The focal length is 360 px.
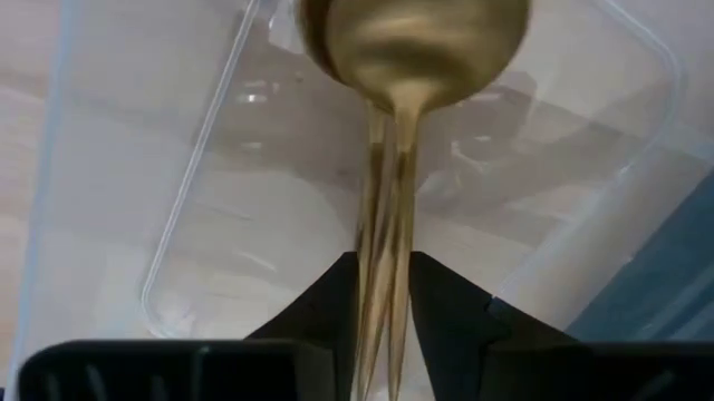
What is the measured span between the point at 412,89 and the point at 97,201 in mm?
104

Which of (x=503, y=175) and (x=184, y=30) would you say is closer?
(x=184, y=30)

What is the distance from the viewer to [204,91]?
0.320 ft

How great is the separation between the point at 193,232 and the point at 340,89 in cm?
6.8

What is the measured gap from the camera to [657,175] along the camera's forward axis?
11.1 cm

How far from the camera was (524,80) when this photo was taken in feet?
0.317

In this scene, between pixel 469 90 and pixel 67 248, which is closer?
pixel 469 90

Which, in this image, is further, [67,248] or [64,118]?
[67,248]

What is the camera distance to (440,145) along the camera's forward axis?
4.16 inches

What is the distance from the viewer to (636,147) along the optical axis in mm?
107

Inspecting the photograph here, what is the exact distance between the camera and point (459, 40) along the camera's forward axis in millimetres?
80

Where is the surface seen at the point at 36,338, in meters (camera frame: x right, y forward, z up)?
(-0.131, 0.147, -0.055)

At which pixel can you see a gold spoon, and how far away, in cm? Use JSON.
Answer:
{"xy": [413, 45], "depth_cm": 8.0}

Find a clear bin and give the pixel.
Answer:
(123,178)

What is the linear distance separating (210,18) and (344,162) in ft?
0.163

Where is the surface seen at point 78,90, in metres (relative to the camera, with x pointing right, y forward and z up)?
(-0.075, 0.097, 0.031)

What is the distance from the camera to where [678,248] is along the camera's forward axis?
4.82 inches

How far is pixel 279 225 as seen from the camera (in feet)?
0.386
